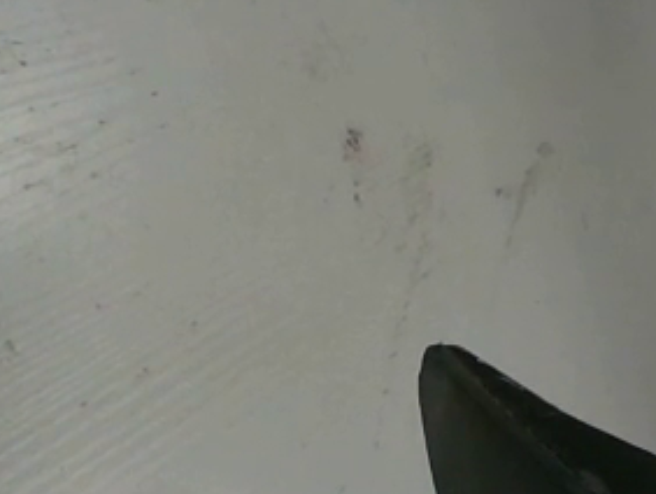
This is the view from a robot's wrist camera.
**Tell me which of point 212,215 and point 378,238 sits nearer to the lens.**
point 212,215

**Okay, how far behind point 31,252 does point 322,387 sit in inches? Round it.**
2

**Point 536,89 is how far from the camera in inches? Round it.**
14

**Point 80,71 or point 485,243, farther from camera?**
point 485,243

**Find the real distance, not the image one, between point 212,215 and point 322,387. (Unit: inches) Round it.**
2

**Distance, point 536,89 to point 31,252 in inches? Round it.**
9

